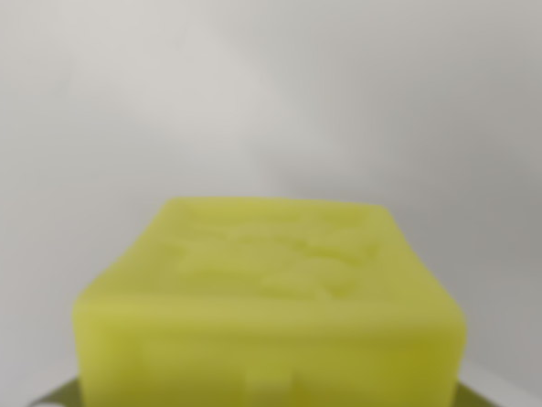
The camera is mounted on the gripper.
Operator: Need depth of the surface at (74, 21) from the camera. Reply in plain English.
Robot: I'd estimate 17.0 cm.
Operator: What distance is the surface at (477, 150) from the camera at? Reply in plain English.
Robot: Close to 18.0 cm.
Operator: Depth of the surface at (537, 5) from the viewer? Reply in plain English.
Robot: Maybe 16.5 cm.
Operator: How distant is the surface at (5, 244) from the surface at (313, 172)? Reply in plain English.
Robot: That's roughly 13.1 cm.
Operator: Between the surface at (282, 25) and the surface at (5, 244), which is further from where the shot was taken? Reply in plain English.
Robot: I'd go with the surface at (5, 244).
